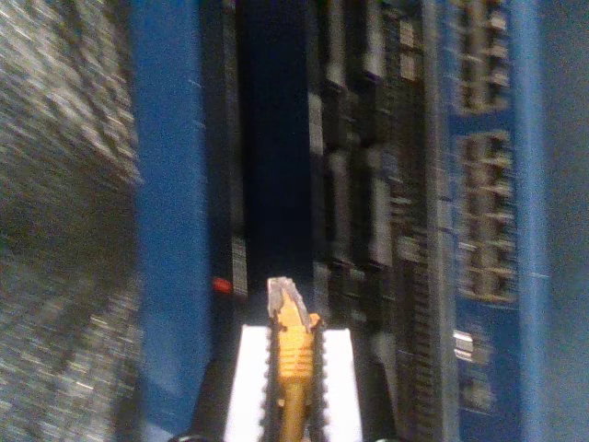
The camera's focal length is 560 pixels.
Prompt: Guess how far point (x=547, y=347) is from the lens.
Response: 11.5 in

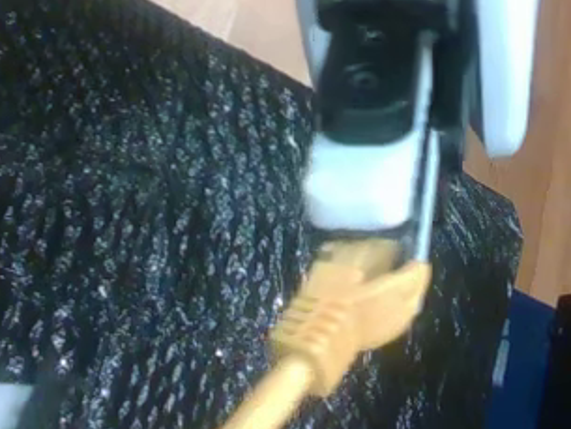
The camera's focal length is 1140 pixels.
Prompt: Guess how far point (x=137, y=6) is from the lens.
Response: 19.9 in

